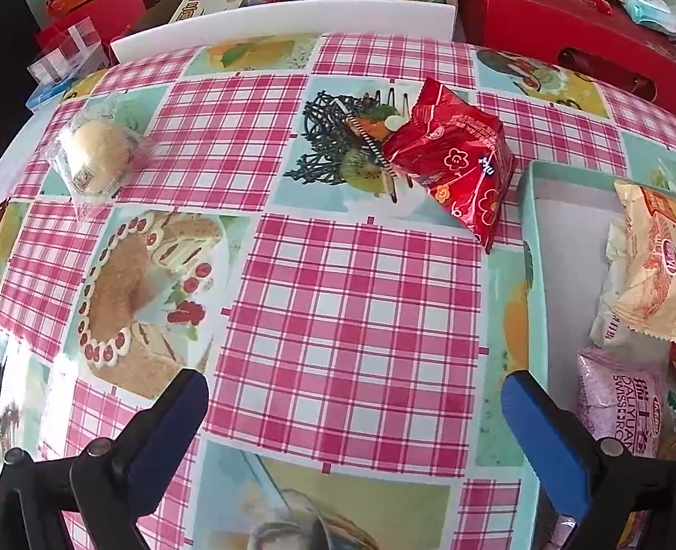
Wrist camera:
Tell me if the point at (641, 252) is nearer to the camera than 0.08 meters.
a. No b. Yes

a

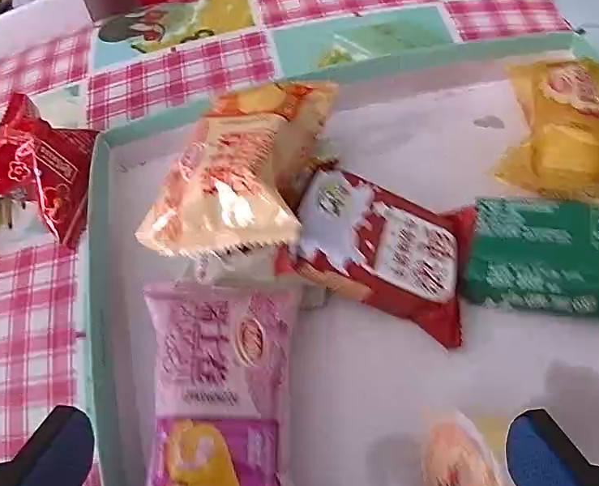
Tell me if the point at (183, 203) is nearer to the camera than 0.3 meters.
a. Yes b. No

a

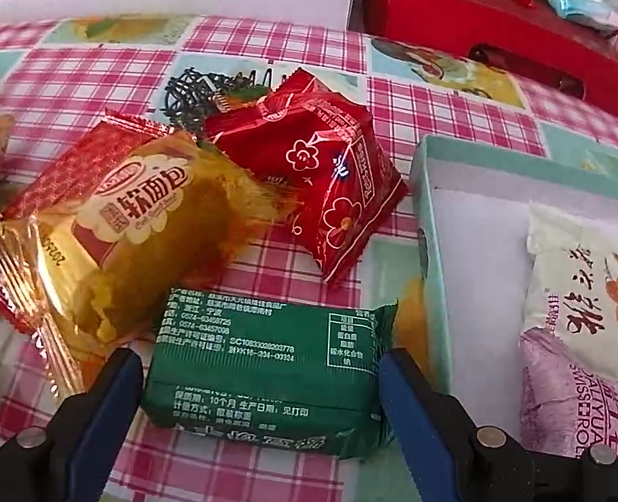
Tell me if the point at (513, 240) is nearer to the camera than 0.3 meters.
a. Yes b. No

a

